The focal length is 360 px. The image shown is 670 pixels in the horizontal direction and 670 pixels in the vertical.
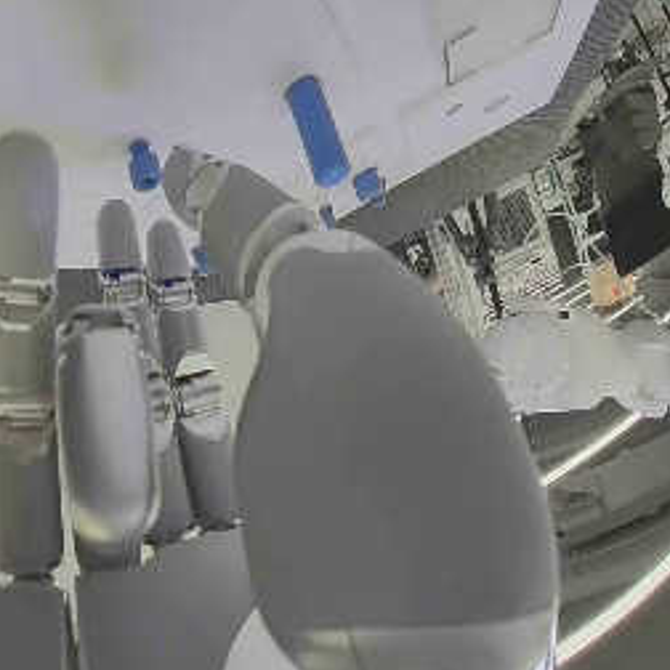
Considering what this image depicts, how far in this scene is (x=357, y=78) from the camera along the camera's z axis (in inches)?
6.53

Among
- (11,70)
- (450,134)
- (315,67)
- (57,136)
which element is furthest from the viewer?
(450,134)

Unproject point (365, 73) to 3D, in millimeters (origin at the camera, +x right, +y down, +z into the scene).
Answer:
(19, -106, 164)

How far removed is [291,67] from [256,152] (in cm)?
6.0

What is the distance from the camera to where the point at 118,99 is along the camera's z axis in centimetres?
10.8

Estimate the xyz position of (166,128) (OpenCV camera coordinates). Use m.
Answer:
(-0.074, -0.076, 0.138)

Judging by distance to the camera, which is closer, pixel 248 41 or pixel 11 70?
pixel 11 70

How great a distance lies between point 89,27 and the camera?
7.5 cm

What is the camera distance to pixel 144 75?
0.105 meters

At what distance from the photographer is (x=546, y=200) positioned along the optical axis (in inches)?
103.16

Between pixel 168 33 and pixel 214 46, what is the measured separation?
2.0 centimetres

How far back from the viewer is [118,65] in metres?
0.094

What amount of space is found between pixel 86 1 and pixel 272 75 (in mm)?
85

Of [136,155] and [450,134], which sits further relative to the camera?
[450,134]

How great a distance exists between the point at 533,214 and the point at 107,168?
2727 millimetres

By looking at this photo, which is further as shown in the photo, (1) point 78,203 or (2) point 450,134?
(2) point 450,134

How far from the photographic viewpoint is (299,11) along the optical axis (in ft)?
0.369

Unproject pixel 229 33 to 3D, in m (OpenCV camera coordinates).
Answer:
(-0.035, -0.088, 0.108)

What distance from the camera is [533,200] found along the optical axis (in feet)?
7.318

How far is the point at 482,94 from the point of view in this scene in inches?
9.19

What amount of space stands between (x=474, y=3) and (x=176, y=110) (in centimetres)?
14.4

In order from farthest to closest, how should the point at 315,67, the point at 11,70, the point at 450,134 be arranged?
the point at 450,134, the point at 315,67, the point at 11,70

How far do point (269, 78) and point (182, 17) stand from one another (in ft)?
0.177
